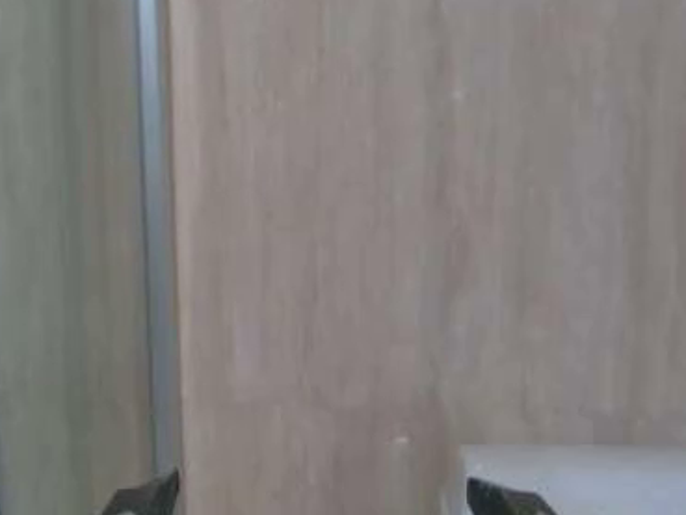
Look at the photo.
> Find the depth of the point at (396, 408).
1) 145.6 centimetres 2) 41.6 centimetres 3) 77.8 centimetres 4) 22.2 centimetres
3) 77.8 centimetres
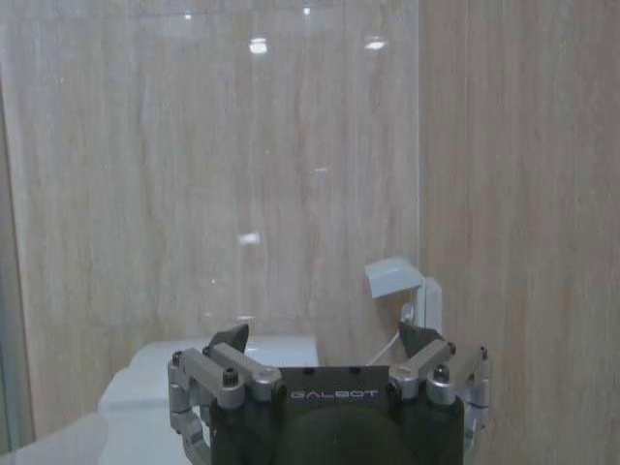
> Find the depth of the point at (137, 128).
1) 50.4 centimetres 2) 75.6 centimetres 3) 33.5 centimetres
2) 75.6 centimetres
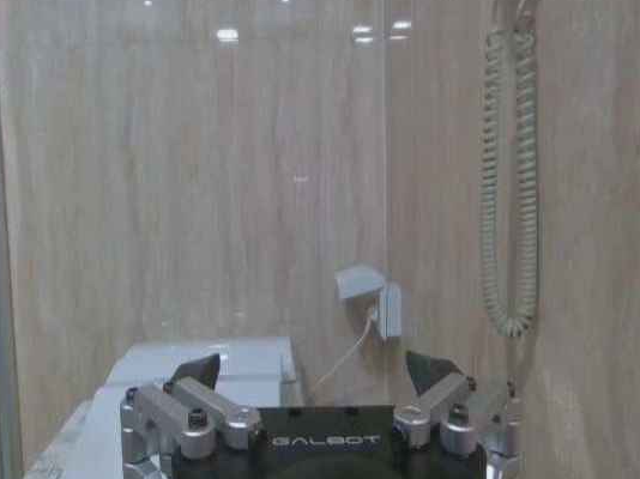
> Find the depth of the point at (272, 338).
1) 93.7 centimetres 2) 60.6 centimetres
1) 93.7 centimetres
